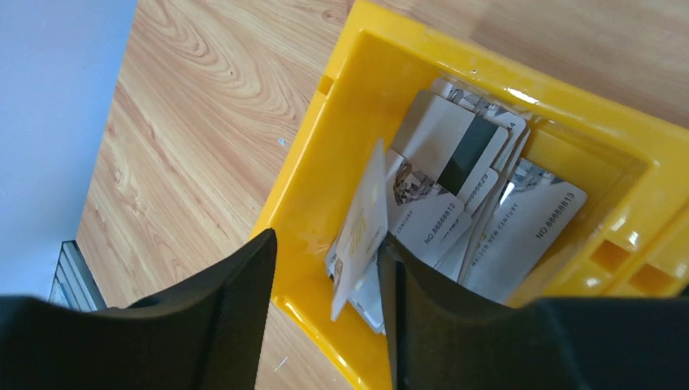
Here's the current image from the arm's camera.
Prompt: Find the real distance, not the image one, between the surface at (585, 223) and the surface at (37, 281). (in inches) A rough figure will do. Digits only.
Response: 29

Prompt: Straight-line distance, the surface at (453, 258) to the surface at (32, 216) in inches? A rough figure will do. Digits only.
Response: 23

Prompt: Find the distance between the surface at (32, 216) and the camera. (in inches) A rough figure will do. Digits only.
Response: 19

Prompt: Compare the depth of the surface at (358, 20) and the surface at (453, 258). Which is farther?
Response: surface at (453, 258)

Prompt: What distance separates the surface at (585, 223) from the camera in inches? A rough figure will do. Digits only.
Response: 6

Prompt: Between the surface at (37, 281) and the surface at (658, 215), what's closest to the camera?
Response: surface at (658, 215)

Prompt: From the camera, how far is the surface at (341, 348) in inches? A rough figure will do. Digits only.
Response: 7

